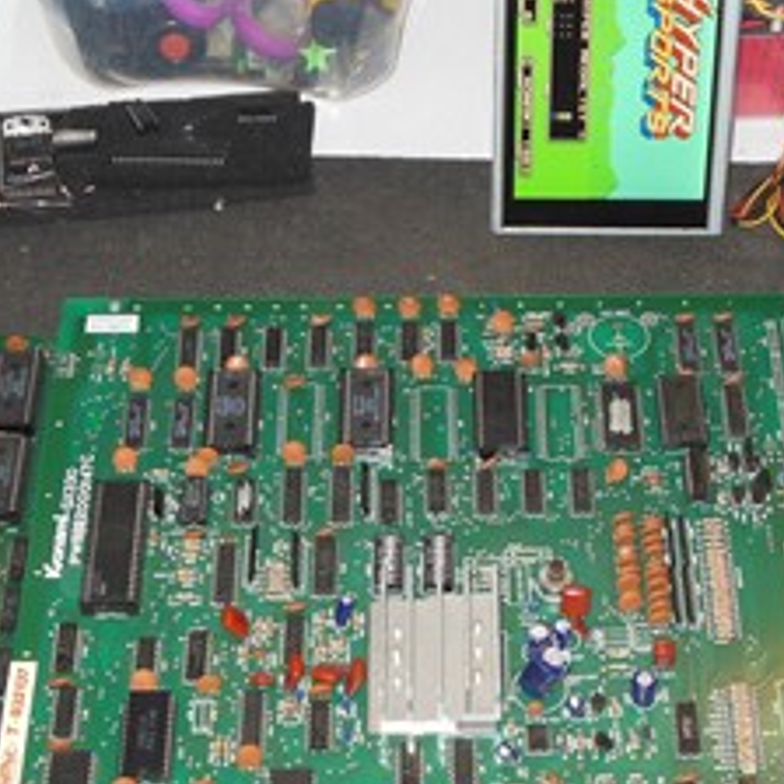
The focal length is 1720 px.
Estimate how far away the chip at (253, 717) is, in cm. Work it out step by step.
Endpoints: (254, 686), (251, 747)
True size ≈ 2.2 cm
Apparent size = √((254 - 251)² + (747 - 686)²) = 61 px
Distance from the camera = focal length · true size / apparent size = 1720 · 2.2 / 61 = 62.0 cm
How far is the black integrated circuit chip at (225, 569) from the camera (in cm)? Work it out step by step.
Endpoints: (225, 540), (224, 606)
True size ≈ 2.5 cm
Apparent size = √((225 - 224)² + (606 - 540)²) = 66 px
Distance from the camera = focal length · true size / apparent size = 1720 · 2.5 / 66 = 65.2 cm
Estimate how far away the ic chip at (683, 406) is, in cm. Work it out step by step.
Endpoints: (680, 373), (686, 448)
True size ≈ 3.0 cm
Apparent size = √((686 - 680)² + (448 - 373)²) = 75 px
Distance from the camera = focal length · true size / apparent size = 1720 · 3.0 / 75 = 68.8 cm
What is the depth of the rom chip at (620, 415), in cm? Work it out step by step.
Endpoints: (618, 381), (622, 449)
True size ≈ 2.7 cm
Apparent size = √((622 - 618)² + (449 - 381)²) = 68 px
Distance from the camera = focal length · true size / apparent size = 1720 · 2.7 / 68 = 68.3 cm
